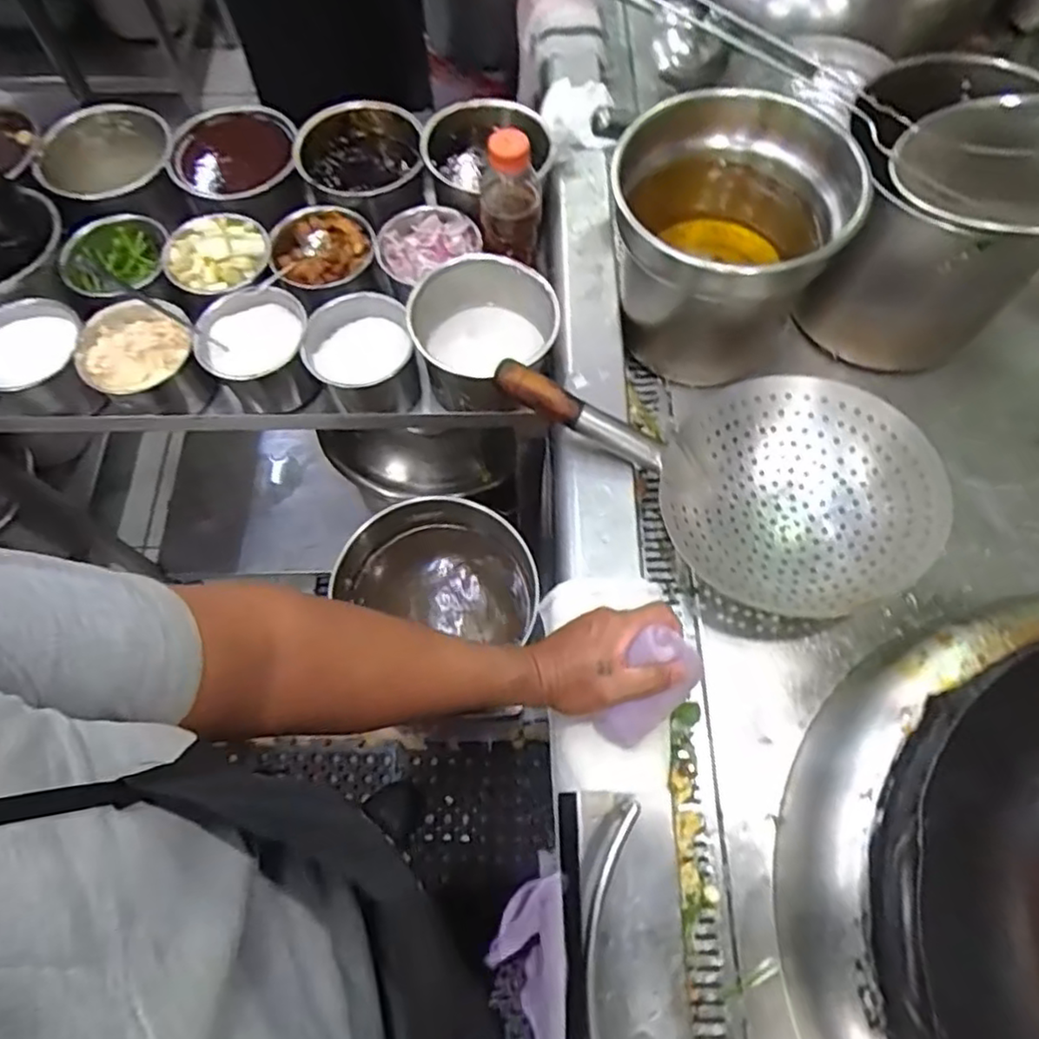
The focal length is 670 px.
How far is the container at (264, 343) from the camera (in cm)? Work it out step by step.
Endpoints: (256, 287), (256, 413)
Actual span ≈ 14.4 cm
Span in pixels = 413 - 287 = 126 px
Depth = focal length · actual span / span in pixels = 670 · 14.4 / 126 = 76.6 cm
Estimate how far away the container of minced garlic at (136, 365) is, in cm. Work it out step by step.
Endpoints: (78, 376), (209, 377)
Actual span ≈ 14.8 cm
Span in pixels = √((209 - 78)² + (377 - 376)²) = 131 px
Depth = focal length · actual span / span in pixels = 670 · 14.8 / 131 = 75.7 cm
